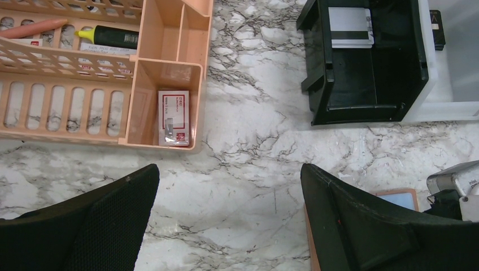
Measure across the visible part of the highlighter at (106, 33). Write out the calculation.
Actual span ≈ 2.3 cm
Edge pixels: (105, 45), (108, 27)
Span in the image = √((108 − 105)² + (45 − 27)²) = 18 px
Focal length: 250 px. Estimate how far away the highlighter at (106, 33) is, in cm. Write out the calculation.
Depth = focal length × actual span / span in the image = 250 × 2.3 / 18 = 31.9 cm
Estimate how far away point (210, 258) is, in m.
0.305
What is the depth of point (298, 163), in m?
0.327
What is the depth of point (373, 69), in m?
0.349
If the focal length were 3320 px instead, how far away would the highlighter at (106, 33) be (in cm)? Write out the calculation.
Depth = focal length × actual span / span in the image = 3320 × 2.3 / 18 = 424.2 cm
